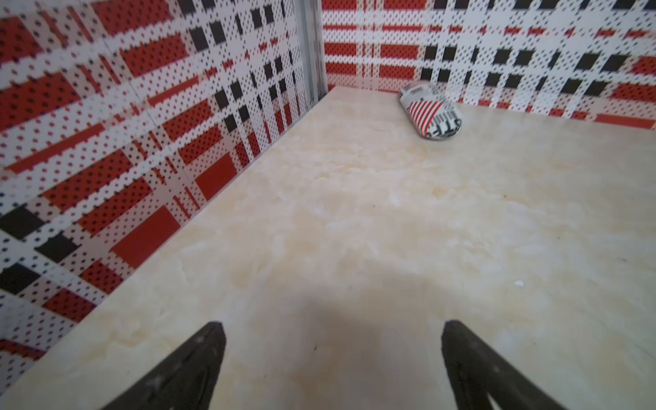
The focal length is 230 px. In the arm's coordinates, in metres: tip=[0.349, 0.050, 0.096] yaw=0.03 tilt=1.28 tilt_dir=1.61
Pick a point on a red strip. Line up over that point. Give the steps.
Red strip: pixel (190, 83)
Where the gripper would land: (336, 381)
Gap right in the image ≈ -0.170 m
Gap up in the image ≈ 0.262 m
Image right, in the arm's axes = (cos(yaw), sin(yaw)) = (cos(0.03), sin(0.03)) = (1.000, 0.030)
Image up, in the arm's axes = (-sin(yaw), cos(yaw)) = (-0.030, 1.000)
Move = gap right · image right + gap up · image up = -0.170 · (1.000, 0.030) + 0.262 · (-0.030, 1.000) = (-0.178, 0.257) m
Target = tip + move = (0.349, 0.050) + (-0.178, 0.257) = (0.171, 0.307) m
Length of the move = √((-0.178)² + 0.257²) = 0.313 m
Already lined up (within 0.02 m)? 0.313 ≥ 0.02, so no
